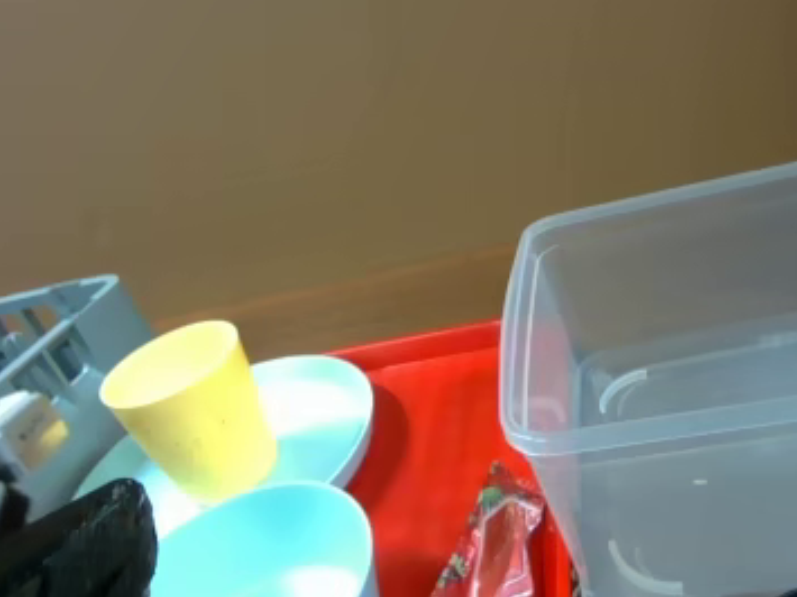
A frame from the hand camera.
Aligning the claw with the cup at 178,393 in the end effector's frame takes 6.4 inches to the left and 5.7 inches down.
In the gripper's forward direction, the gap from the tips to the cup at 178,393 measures 8.9 inches.
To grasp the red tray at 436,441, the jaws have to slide left.
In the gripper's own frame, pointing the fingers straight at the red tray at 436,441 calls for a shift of 1.6 inches to the left and 7.9 inches down.
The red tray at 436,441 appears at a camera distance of 16.3 inches.
